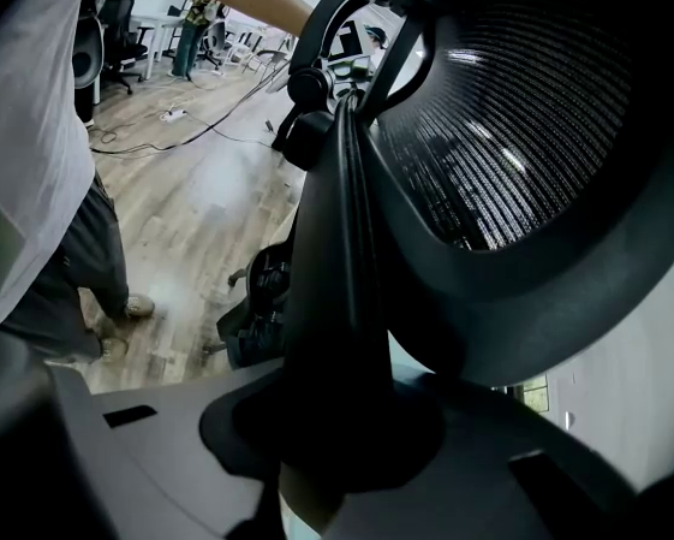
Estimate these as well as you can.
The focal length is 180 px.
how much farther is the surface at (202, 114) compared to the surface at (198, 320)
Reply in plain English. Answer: The surface at (202, 114) is farther by 493 millimeters.
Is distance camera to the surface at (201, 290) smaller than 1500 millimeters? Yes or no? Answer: yes
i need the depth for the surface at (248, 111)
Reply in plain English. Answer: About 1924 millimeters from the camera.
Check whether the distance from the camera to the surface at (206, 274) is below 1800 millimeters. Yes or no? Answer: yes
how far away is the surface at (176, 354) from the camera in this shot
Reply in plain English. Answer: About 774 millimeters.
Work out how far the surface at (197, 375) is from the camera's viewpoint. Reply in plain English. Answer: Looks like 808 millimeters.
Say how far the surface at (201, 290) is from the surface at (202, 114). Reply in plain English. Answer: Approximately 2214 millimeters.
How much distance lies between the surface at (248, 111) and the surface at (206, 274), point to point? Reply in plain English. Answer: ~2568 millimeters
